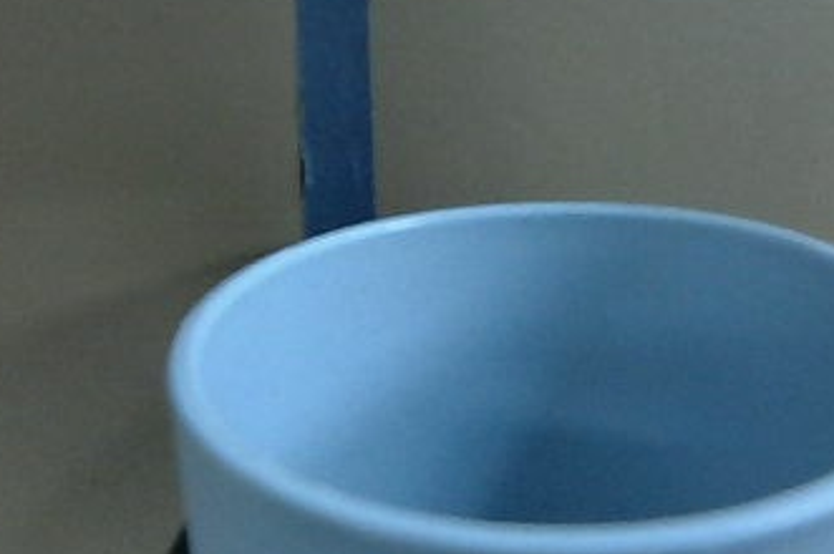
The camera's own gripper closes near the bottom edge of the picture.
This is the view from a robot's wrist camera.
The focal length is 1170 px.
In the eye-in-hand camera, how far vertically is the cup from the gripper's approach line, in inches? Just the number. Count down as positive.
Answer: -0.6
